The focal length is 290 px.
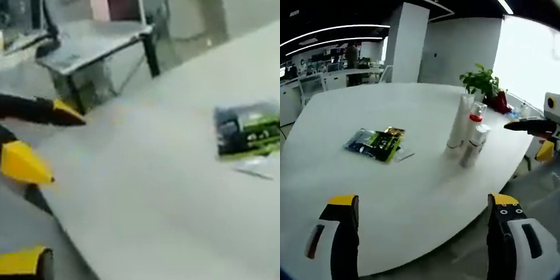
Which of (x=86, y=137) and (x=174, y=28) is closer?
(x=86, y=137)

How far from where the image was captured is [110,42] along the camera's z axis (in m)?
0.732

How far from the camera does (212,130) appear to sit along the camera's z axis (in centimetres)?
48.7

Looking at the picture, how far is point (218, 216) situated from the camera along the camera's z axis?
1.082 feet

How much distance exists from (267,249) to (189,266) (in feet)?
0.270

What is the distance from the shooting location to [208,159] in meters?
0.423

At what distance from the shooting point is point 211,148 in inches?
17.49

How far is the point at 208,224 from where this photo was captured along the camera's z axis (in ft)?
1.063

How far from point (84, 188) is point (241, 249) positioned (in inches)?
10.51

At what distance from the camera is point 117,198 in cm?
41.8

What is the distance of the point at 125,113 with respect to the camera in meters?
0.646

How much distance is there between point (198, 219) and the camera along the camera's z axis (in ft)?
1.104

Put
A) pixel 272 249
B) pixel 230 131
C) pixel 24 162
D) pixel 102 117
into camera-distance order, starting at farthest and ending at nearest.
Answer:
pixel 102 117
pixel 230 131
pixel 272 249
pixel 24 162

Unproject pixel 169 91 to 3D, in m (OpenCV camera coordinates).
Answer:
(0.067, -0.113, 0.680)

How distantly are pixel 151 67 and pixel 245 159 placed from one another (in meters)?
0.601

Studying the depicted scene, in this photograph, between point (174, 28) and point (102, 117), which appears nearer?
point (102, 117)

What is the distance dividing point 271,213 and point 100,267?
205mm

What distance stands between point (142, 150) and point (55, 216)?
0.186 m

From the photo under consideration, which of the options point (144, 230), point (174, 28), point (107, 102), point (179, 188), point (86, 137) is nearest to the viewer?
point (144, 230)

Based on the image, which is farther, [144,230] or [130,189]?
[130,189]

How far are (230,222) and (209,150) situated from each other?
151 millimetres

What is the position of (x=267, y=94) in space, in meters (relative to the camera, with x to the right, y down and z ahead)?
(0.247, -0.090, 0.531)

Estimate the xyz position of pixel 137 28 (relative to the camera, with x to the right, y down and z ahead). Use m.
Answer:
(-0.016, -0.284, 0.726)
